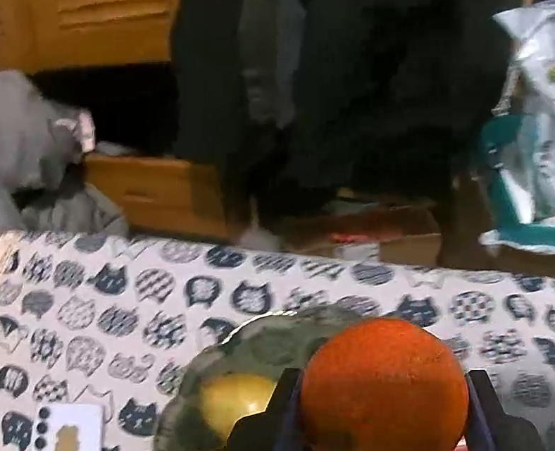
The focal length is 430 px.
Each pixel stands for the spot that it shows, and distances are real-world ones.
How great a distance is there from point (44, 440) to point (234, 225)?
2.160ft

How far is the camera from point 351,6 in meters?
0.45

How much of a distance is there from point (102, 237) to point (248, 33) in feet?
1.02

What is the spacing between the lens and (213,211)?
881 millimetres

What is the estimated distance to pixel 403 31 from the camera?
492mm

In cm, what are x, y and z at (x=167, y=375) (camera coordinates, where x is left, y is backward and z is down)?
(10.3, -36.3, 12.9)

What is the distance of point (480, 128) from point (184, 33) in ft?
1.54

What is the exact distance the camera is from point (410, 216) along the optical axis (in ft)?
2.63

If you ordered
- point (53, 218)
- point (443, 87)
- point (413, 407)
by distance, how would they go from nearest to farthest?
point (413, 407)
point (443, 87)
point (53, 218)

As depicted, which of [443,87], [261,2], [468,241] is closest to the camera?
[261,2]

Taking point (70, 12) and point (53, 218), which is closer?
point (70, 12)

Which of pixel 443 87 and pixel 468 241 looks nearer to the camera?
pixel 443 87

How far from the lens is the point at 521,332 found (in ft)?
1.09

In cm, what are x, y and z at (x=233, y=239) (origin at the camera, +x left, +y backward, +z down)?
(9.7, -94.7, 3.0)

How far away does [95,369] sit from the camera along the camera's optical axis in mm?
367

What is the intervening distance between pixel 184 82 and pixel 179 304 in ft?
1.15

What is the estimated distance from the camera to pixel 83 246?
454mm

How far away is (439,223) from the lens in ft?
2.56

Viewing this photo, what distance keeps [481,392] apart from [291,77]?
0.52m

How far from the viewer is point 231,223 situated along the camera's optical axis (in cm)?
91.5

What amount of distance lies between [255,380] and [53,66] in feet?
2.44

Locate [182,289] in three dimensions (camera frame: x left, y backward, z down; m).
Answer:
(0.094, -0.415, 0.060)

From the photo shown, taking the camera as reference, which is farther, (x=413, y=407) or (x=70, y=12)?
(x=70, y=12)
